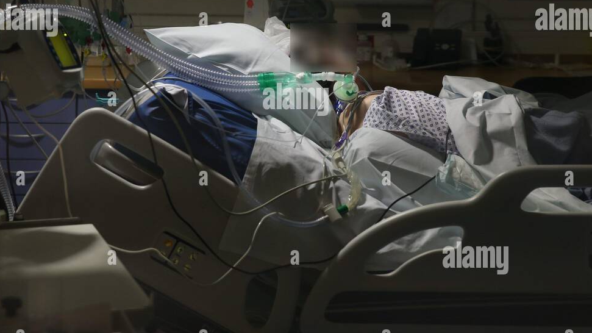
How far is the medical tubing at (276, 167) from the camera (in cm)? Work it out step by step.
Opposite edges: (264, 118), (245, 211)
True span ≈ 16.4 cm
Apparent span = √((264 − 245)² + (211 − 118)²) = 95 px
Focal length ≈ 740 px
Depth = focal length × true span ÷ apparent span = 740 × 16.4 ÷ 95 = 127.7 cm
